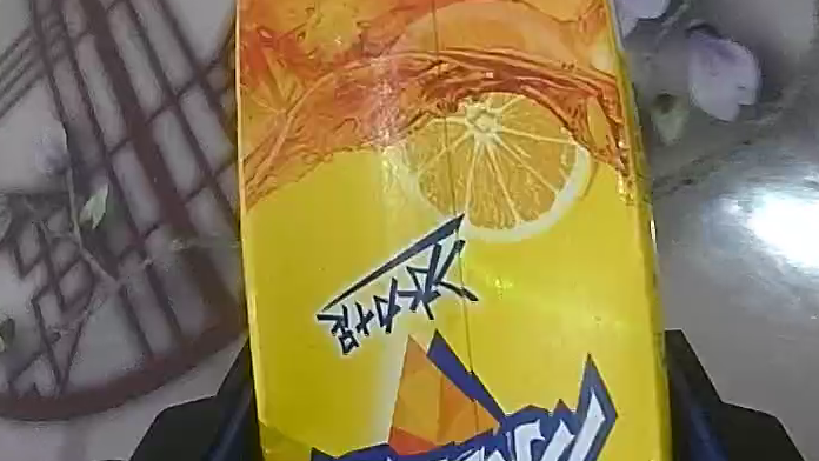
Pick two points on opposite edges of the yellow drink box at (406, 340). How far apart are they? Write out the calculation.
Physical size ≈ 5.5 cm
Opposite edges: (253, 355), (657, 316)
Apparent size = √((657 − 253)² + (355 − 316)²) = 406 px
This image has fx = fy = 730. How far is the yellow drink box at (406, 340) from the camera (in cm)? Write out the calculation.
Distance from the camera = focal length × physical size ÷ apparent size = 730 × 5.5 ÷ 406 = 9.9 cm
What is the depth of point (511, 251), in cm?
9.4
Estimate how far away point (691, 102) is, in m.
0.228
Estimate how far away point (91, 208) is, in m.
0.287
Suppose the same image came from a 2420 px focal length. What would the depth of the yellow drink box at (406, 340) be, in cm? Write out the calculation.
Distance from the camera = focal length × physical size ÷ apparent size = 2420 × 5.5 ÷ 406 = 32.8 cm
